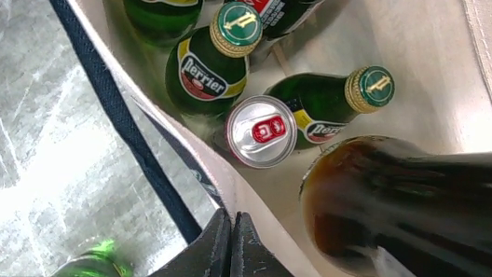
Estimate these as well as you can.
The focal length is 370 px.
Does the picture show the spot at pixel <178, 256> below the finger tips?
yes
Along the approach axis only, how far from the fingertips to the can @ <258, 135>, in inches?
4.1 in
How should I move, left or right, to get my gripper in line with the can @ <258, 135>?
right
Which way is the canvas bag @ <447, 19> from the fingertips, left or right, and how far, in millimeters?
right by 113 mm
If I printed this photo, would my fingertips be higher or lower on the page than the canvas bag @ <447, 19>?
lower
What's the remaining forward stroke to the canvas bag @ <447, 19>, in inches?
4.4 in
